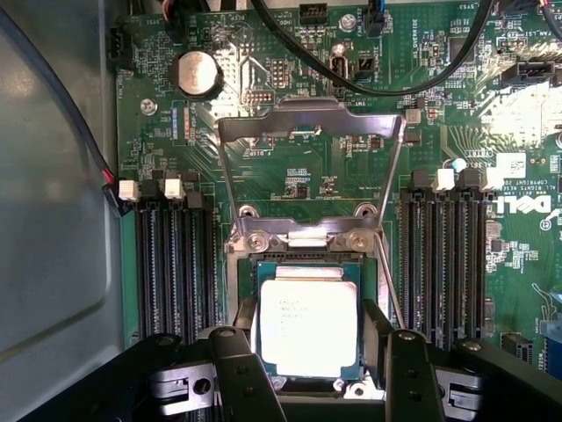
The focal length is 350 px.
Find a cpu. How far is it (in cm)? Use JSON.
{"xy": [308, 329], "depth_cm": 15.2}
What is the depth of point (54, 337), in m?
0.13
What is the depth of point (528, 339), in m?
0.15
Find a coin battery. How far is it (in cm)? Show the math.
Pixel: (197, 74)
Edge pixels: (178, 56), (218, 96)
Size in pixels = sqrt((218 - 178)^2 + (96 - 56)^2) = 57 px
Actual size ≈ 2.5 cm
Depth = focal length * actual size / size in pixels = 350 * 2.5 / 57 = 15.4 cm
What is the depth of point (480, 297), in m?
0.16
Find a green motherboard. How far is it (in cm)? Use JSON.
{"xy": [264, 158], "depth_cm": 16.4}
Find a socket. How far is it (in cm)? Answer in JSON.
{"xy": [244, 263], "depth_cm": 16.4}
